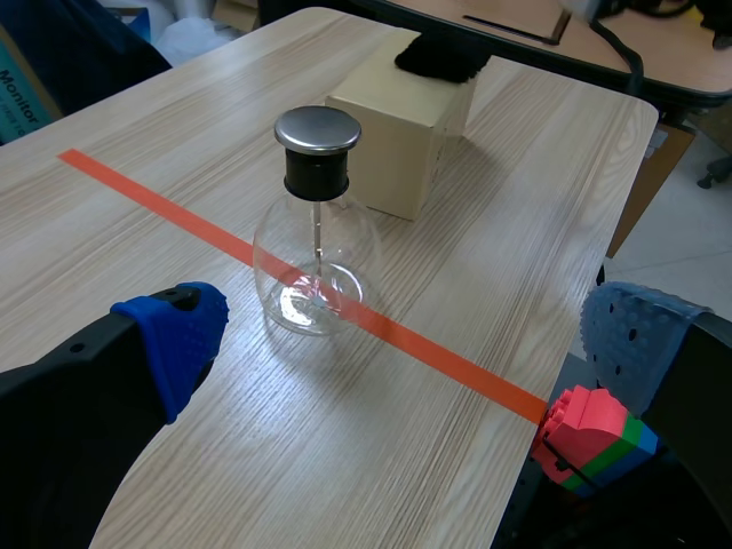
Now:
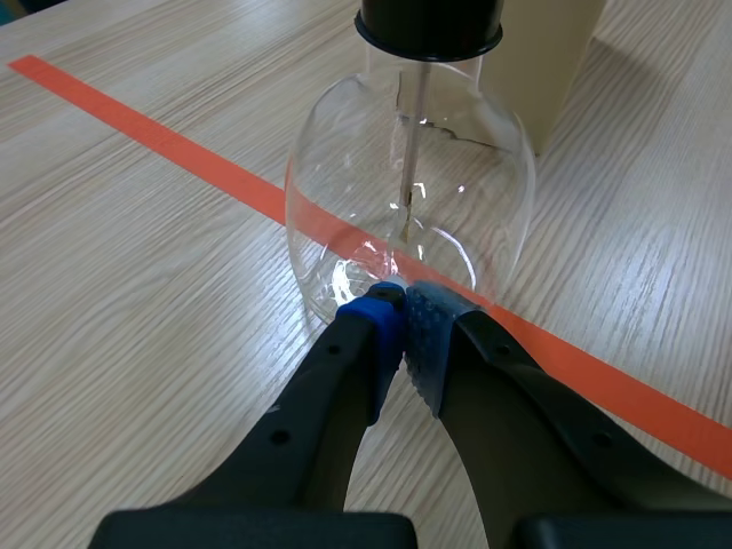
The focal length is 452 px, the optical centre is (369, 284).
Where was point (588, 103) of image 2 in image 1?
[451, 185]
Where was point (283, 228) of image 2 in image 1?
[251, 269]
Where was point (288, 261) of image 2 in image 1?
[255, 288]
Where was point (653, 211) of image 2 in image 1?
[477, 255]
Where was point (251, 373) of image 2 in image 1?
[234, 350]
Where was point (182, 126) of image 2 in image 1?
[185, 201]
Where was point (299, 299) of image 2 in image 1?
[261, 310]
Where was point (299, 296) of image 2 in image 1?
[261, 309]
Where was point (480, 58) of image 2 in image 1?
[339, 197]
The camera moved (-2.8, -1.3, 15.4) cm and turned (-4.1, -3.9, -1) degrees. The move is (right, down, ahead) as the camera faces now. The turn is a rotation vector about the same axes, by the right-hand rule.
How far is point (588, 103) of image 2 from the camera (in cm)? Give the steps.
In image 1: (451, 185)
Lens distortion: small
With the camera's turn undone = (451, 185) rotated by (4.1, 3.9, 1) degrees = (487, 150)
Parallax in x = 487 − 588 = -101 px
Pixels from centre = 487 − 369 = 118 px
Depth = (focal length × move right − pixels from centre × move ahead) / parallax = (452 × (-2.8) − 118 × 15.4) / (-101) = (-1265.6 − 1817.2) / (-101) = -3082.8 / (-101) = 30.5 cm
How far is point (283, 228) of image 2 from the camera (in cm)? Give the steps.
In image 1: (251, 269)
Lens distortion: small
With the camera's turn undone = (251, 269) rotated by (4.1, 3.9, 1) degrees = (283, 235)
Parallax in y = 235 − 228 = 7 px, too small to triangulate
Estimated depth ≈ 23.2 cm
